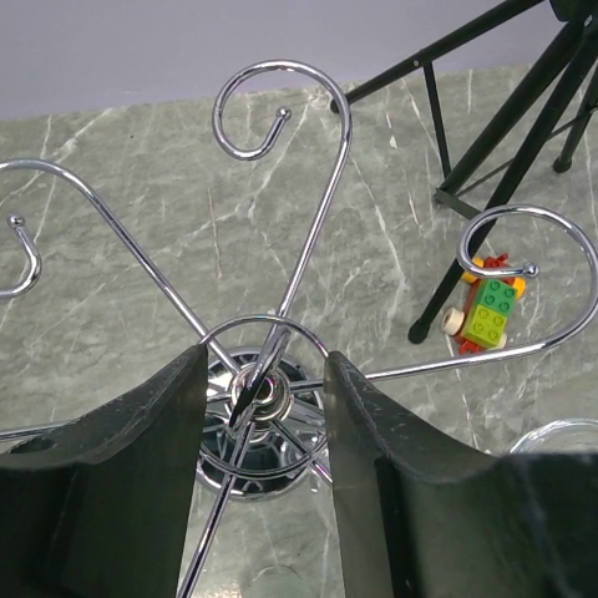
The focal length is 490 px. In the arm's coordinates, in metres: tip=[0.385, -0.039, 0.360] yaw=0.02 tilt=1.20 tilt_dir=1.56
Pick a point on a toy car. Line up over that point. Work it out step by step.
Toy car: at (476, 327)
Spot straight below the gripper: (253, 428)
Gap right in the image ≈ 0.211 m
Gap up in the image ≈ 0.094 m
Image right, in the arm's axes = (cos(yaw), sin(yaw)) = (cos(0.02), sin(0.02)) = (1.000, 0.020)
Image up, in the arm's axes = (-sin(yaw), cos(yaw)) = (-0.020, 1.000)
Move = gap right × image right + gap up × image up = 0.211 × (1.000, 0.020) + 0.094 × (-0.020, 1.000) = (0.209, 0.098) m
Goal = tip + move = (0.385, -0.039) + (0.209, 0.098) = (0.594, 0.059) m
Length of the move = √(0.209² + 0.098²) = 0.231 m
Already lined up (within 0.02 m)? 0.231 ≥ 0.02, so no
